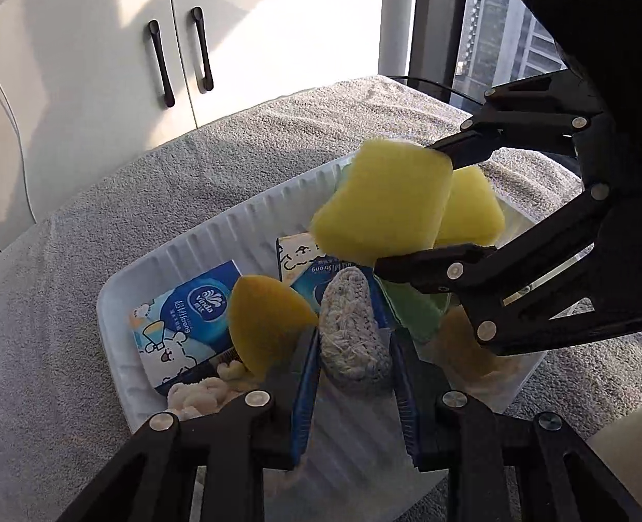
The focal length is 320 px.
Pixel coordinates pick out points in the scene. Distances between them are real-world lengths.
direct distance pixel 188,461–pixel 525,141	7 inches
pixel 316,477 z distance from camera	5 inches
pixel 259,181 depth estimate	11 inches
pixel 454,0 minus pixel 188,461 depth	15 inches
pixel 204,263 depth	8 inches
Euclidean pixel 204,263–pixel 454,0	26 inches
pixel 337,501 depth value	5 inches
